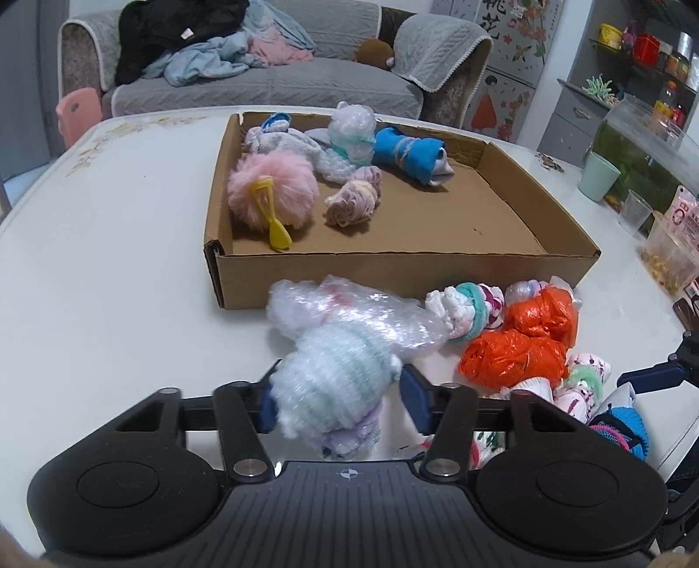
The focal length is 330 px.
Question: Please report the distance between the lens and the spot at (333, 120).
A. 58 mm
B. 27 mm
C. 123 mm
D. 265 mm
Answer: D. 265 mm

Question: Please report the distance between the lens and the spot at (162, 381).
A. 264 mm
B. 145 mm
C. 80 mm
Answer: B. 145 mm

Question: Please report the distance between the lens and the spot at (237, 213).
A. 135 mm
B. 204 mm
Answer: B. 204 mm

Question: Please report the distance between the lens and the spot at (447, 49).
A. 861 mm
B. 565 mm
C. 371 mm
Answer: A. 861 mm

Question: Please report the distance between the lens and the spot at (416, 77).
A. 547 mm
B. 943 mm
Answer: B. 943 mm

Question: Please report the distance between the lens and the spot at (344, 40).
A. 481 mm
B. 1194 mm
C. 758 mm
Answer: B. 1194 mm

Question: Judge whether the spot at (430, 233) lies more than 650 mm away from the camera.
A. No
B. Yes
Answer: A. No

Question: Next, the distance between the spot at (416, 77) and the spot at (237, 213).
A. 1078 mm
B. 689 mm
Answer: A. 1078 mm

